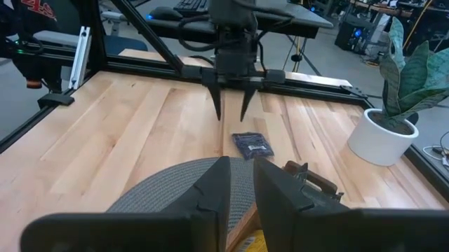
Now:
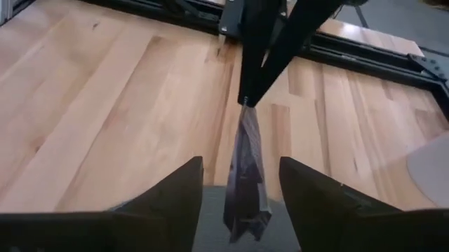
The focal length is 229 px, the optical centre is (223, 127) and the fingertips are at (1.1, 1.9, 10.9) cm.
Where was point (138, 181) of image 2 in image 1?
[176, 160]
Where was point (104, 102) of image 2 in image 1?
[148, 122]
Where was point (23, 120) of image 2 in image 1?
[101, 133]
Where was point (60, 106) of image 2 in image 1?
[121, 125]
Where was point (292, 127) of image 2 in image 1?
[268, 128]
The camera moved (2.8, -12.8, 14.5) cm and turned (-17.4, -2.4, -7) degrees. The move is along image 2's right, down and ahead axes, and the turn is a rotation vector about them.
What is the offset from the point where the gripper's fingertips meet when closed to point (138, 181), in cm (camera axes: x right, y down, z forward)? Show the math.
Match in image 1: (176, 160)
Lens distortion: small
With the camera's turn undone = (176, 160) rotated by (17.4, 2.4, 7) degrees = (186, 85)
Shift in y = 85 - 181 = -96 px
Pixels from centre = 85 - 127 = -42 px
Depth = (focal length × move down - pixels from centre × move ahead) / shift = (229 × (-12.8) - (-42) × 14.5) / (-96) = (-2931.2 - (-609)) / (-96) = -2322.2 / (-96) = 24.2 cm
Right of the camera = (x - centre x) × depth / focal length = (138 - 223) × 24.2 / 229 = -9.0 cm
Down from the camera = (y - centre y) × depth / focal length = (181 - 127) × 24.2 / 229 = 5.7 cm
Offset = (right, down, depth) - fingertips = (-9.0, 5.7, 24.2) - (1.1, 1.9, 10.9) = (-10.1, 3.8, 13.3) cm
Between the fingers? no
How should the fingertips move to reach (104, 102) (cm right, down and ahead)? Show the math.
Match in image 1: (148, 122)
Lens distortion: small
With the camera's turn undone = (148, 122) rotated by (17.4, 2.4, 7) degrees = (160, 41)
Shift in y = 41 - 102 = -61 px
Pixels from centre = 41 - 127 = -86 px
Depth = (focal length × move down - pixels from centre × move ahead) / shift = (229 × (-12.8) - (-86) × 14.5) / (-61) = (-2931.2 - (-1247)) / (-61) = -1684.2 / (-61) = 27.6 cm
Right of the camera = (x - centre x) × depth / focal length = (104 - 223) × 27.6 / 229 = -14.3 cm
Down from the camera = (y - centre y) × depth / focal length = (102 - 127) × 27.6 / 229 = -3.0 cm
Offset = (right, down, depth) - fingertips = (-14.3, -3.0, 27.6) - (1.1, 1.9, 10.9) = (-15.4, -4.9, 16.7) cm
Between the fingers? no
